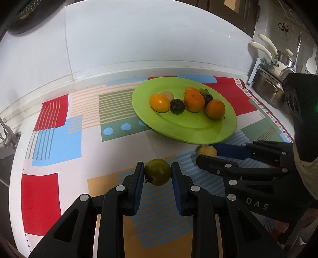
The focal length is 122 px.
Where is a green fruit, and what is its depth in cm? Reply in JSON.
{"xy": [158, 171], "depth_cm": 11.2}
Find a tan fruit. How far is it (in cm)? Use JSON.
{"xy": [168, 95], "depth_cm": 22.4}
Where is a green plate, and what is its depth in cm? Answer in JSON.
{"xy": [198, 135], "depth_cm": 18.2}
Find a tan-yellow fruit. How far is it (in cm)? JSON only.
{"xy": [207, 150], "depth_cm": 15.3}
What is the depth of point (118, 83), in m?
0.268
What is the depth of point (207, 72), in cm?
34.9
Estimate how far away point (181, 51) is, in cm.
28.2
